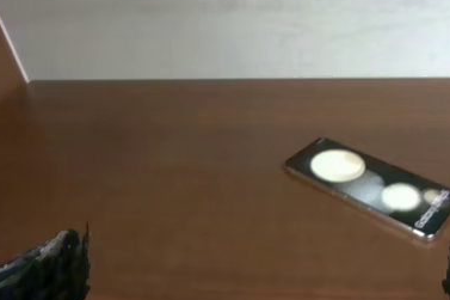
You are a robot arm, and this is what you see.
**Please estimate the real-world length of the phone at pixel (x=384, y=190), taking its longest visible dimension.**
Roughly 6.6 inches

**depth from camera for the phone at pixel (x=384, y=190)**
Roughly 14.7 inches

